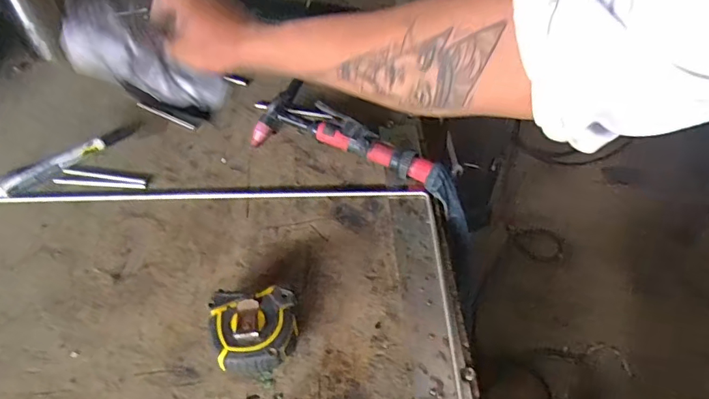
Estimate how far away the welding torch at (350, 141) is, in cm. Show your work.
Edges: (254, 105), (451, 178)
True span ~ 22.8 cm
Apparent span = sqrt((451 - 254)**2 + (178 - 105)**2) = 210 px
Focal length ~ 490 px
Depth = focal length * true span / apparent span = 490 * 22.8 / 210 = 53.2 cm
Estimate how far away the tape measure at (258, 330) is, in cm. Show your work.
Edges: (264, 289), (264, 376)
True span ~ 7.2 cm
Apparent span = 376 - 289 = 87 px
Depth = focal length * true span / apparent span = 490 * 7.2 / 87 = 40.6 cm
